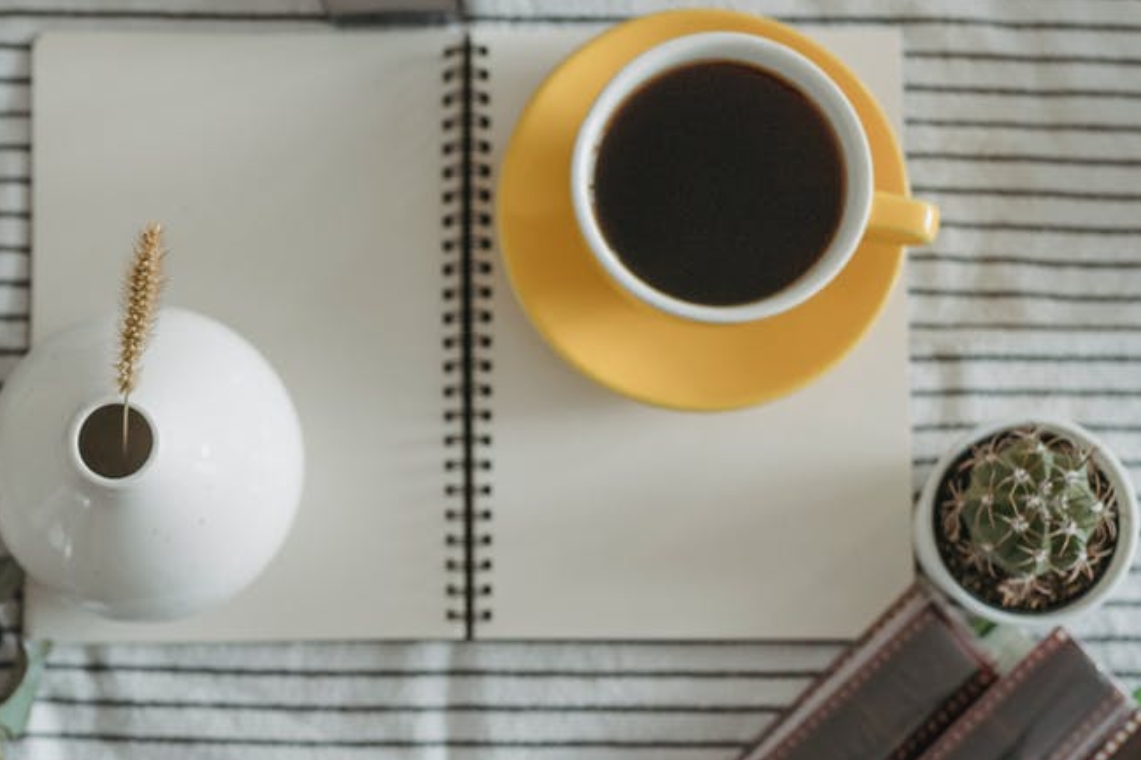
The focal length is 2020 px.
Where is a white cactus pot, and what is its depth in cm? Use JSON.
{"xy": [982, 602], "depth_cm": 66.6}
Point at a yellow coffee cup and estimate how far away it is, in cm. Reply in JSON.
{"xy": [734, 244], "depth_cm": 64.7}
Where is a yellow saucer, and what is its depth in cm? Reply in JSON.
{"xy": [631, 322], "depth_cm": 67.1}
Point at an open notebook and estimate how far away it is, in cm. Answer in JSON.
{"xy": [444, 357], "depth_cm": 70.3}
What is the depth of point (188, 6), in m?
0.721
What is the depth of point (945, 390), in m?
0.714
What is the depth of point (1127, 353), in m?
0.714
